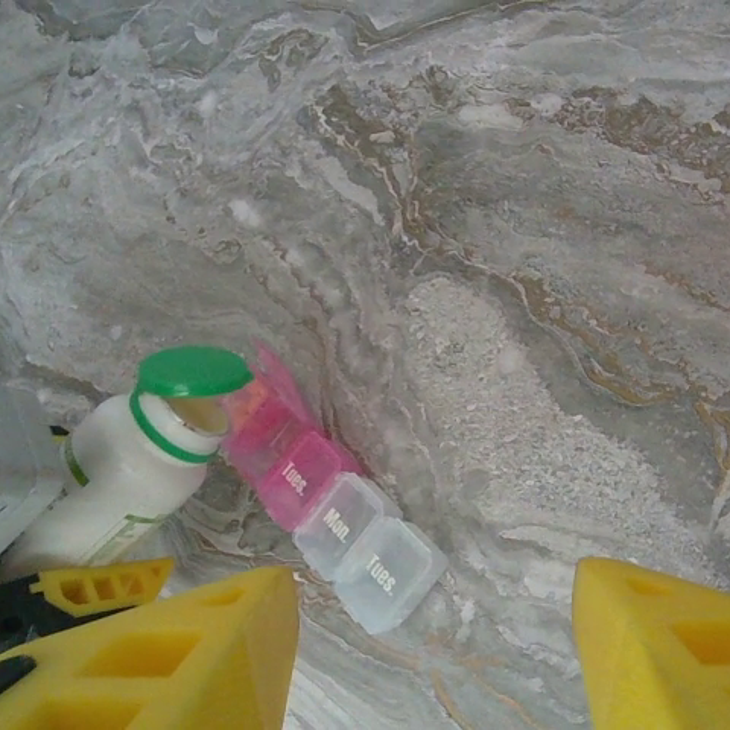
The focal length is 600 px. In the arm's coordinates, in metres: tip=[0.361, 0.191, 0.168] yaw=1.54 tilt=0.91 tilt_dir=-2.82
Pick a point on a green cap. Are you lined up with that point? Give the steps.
Green cap: at (190, 371)
Where the gripper would land if it went straight down: (596, 599)
Offset right in the image ~ -0.125 m
Offset up in the image ~ 0.082 m
Image right, in the arm's axes = (cos(yaw), sin(yaw)) = (cos(1.54), sin(1.54)) = (0.031, 1.000)
Image up, in the arm's axes = (-sin(yaw), cos(yaw)) = (-1.000, 0.031)
Move = offset right * image right + offset up * image up = -0.125 * (0.031, 1.000) + 0.082 * (-1.000, 0.031) = (-0.086, -0.122) m
Goal = tip + move = (0.361, 0.191) + (-0.086, -0.122) = (0.275, 0.069) m
Distance to move = sqrt((-0.086)**2 + (-0.122)**2) = 0.149 m
Lined up (within 0.02 m)? 0.149 >= 0.02, so no
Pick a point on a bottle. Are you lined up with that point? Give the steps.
Bottle: at (137, 457)
Where the gripper would land if it went straight down: (596, 599)
Offset right in the image ~ -0.145 m
Offset up in the image ~ 0.052 m
Image right, in the arm's axes = (cos(yaw), sin(yaw)) = (cos(1.54), sin(1.54)) = (0.031, 1.000)
Image up, in the arm's axes = (-sin(yaw), cos(yaw)) = (-1.000, 0.031)
Move = offset right * image right + offset up * image up = -0.145 * (0.031, 1.000) + 0.052 * (-1.000, 0.031) = (-0.056, -0.143) m
Goal = tip + move = (0.361, 0.191) + (-0.056, -0.143) = (0.305, 0.048) m
Distance to move = sqrt((-0.056)**2 + (-0.143)**2) = 0.154 m
Lined up (within 0.02 m)? 0.154 >= 0.02, so no
